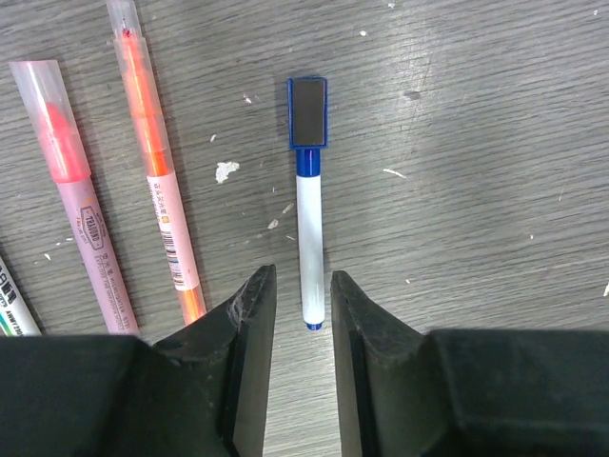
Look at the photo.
Q1. Is the white pen seen at (x=17, y=323) left or right of the gripper, and by how much? Roughly is fine.
A1. 12 cm to the left

Q2. Tell me the distance between the camera and the white pen seen at (x=17, y=323). Roughly is fine.
A2. around 15 cm

Q3. Approach-axis distance from fingertips to the blue pen seen at (x=307, y=92), please. Roughly is fine.
A3. around 3 cm

